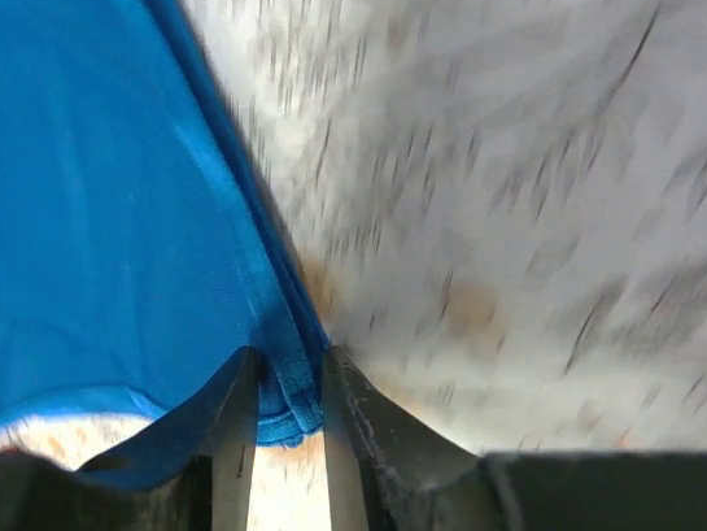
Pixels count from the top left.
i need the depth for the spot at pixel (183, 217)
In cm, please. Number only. 15.3
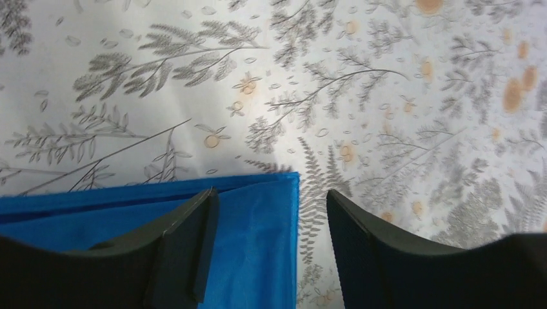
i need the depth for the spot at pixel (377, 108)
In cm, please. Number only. 23.1
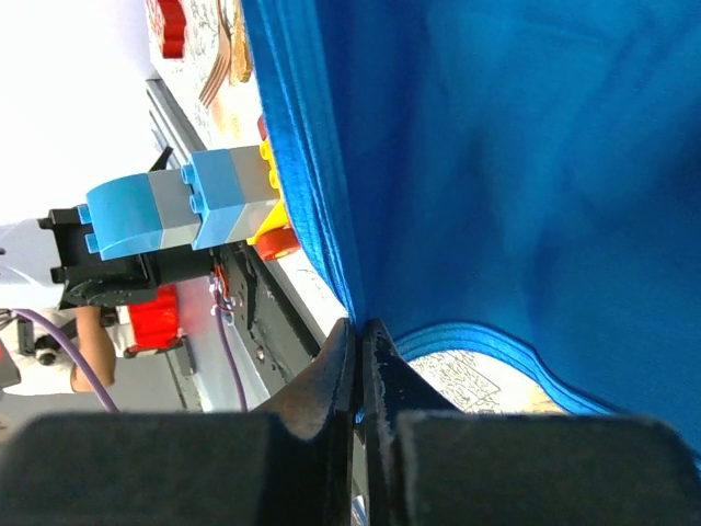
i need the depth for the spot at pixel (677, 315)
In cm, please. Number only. 11.2
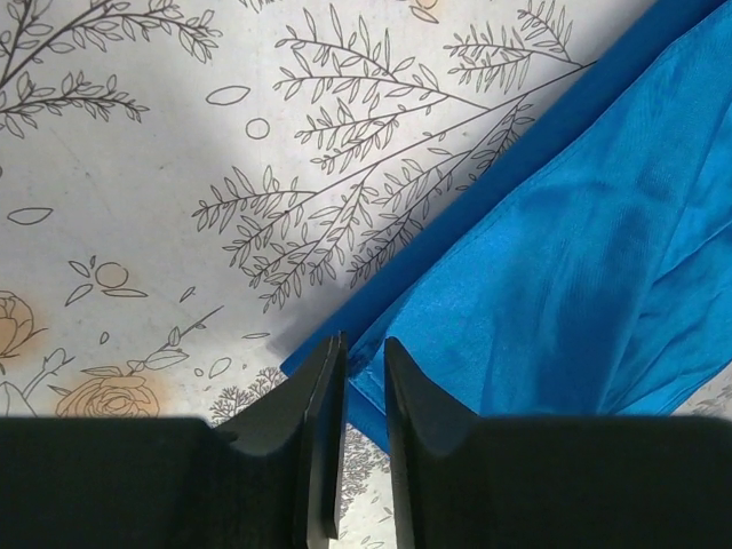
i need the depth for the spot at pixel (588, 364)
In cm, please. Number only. 21.9
